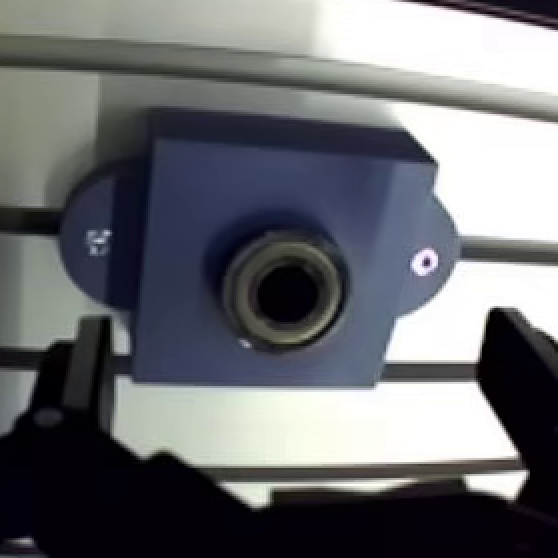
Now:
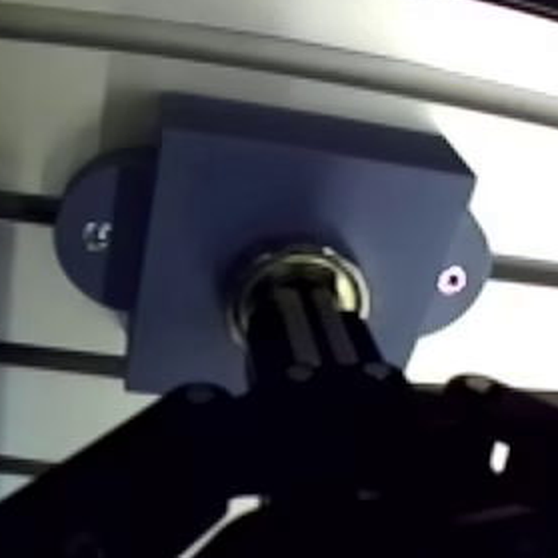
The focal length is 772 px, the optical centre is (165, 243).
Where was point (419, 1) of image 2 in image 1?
[379, 10]
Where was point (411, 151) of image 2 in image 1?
[379, 146]
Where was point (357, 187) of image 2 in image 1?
[332, 182]
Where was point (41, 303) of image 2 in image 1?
[49, 308]
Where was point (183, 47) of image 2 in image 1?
[167, 65]
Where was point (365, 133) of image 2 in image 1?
[337, 133]
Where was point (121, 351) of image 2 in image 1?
[125, 349]
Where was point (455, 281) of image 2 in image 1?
[428, 262]
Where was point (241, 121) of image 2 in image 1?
[224, 129]
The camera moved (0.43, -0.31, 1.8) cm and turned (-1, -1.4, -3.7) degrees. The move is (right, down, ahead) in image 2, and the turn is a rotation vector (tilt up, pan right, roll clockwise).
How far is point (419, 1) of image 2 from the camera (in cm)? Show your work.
Same point in image 1: (379, 10)
Lens distortion: too large to triangulate
Depth by eye ~ 17.2 cm
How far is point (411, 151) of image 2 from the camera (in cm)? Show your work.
Same point in image 1: (379, 146)
Lens distortion: too large to triangulate
Depth by eye ~ 17.6 cm
